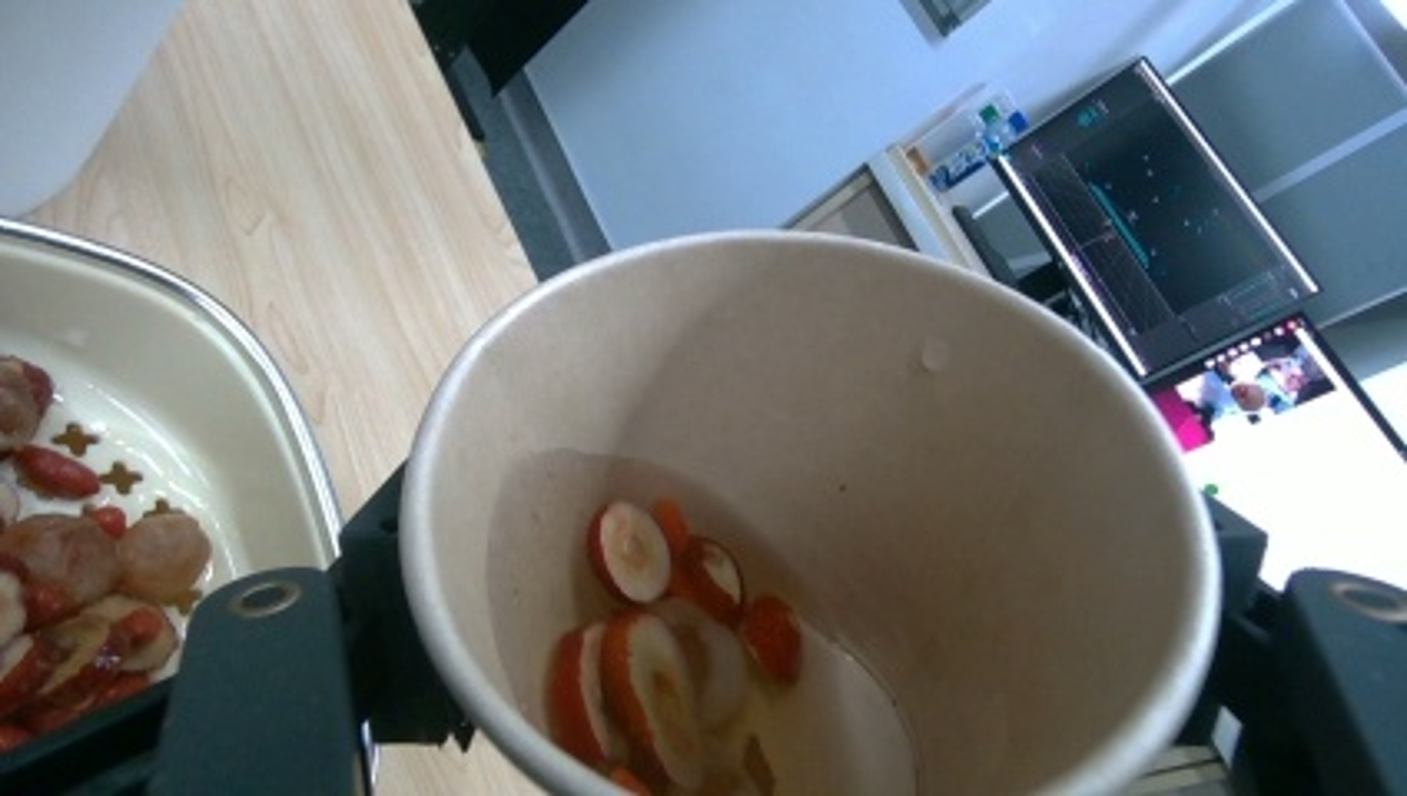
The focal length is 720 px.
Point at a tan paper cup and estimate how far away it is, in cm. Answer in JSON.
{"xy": [887, 429], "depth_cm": 10.8}
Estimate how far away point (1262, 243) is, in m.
1.409
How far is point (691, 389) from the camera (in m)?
0.110
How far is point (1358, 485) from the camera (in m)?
1.286
